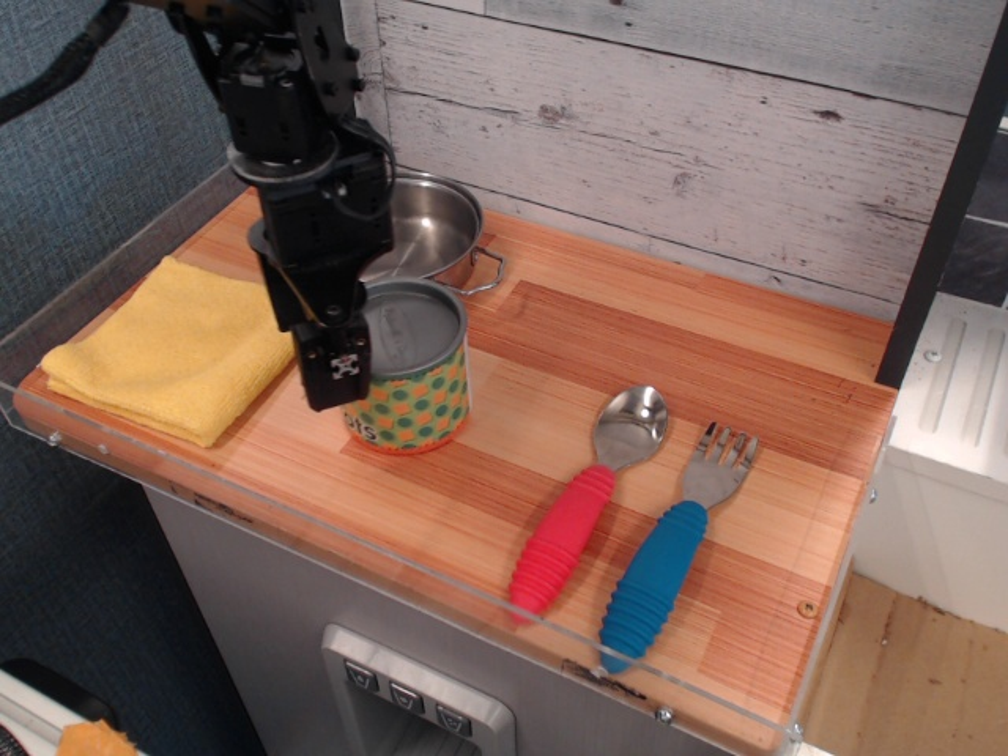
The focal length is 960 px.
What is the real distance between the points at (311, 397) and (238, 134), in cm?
11.0
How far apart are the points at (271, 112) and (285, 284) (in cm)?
11.3
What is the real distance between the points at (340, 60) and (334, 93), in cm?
1.2
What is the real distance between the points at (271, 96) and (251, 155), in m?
0.028
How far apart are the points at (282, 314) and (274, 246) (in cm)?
7.4
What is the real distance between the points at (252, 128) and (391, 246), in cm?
7.5
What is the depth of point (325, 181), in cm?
35.4
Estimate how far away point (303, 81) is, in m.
0.327
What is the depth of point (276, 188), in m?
0.342
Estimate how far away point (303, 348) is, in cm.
36.8
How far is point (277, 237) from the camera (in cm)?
36.2
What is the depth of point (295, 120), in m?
0.330
